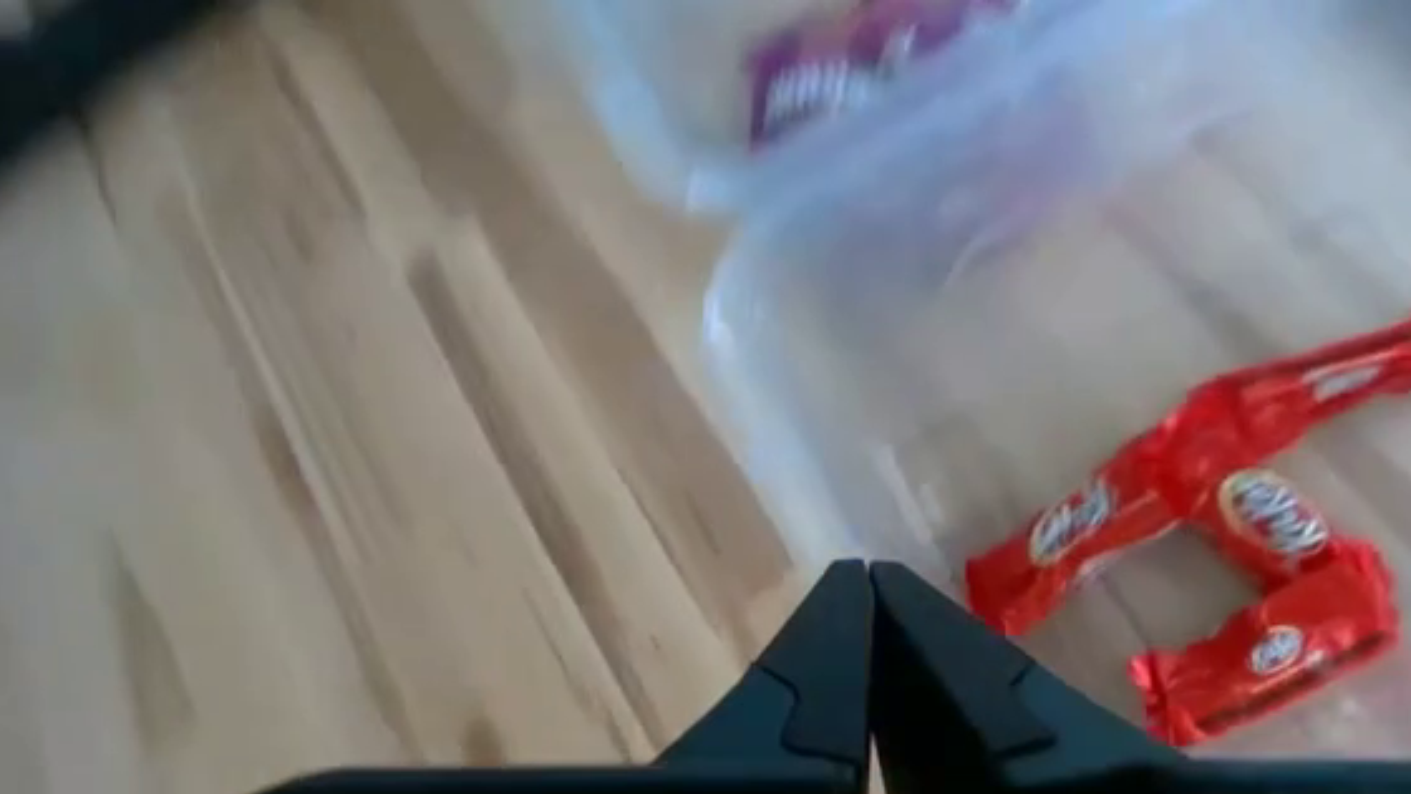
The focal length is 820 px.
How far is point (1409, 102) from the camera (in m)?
0.30
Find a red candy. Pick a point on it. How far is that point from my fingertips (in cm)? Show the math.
Where the fingertips would meet: at (879, 593), depth ≈ 10.9 cm
Red candy: at (1182, 475), depth ≈ 27.2 cm
Ahead = object depth - fingertip depth = 27.2 - 10.9 = 16.3 cm
Right of the fingertips ≈ 11.7 cm
Down from the fingertips ≈ -1.1 cm
Total distance = sqrt(ahead^2 + right^2 + down^2) = sqrt(16.3^2 + 11.7^2 + (-1.1)^2) = 20.1 cm
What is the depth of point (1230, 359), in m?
0.30
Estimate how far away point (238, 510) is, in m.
0.38
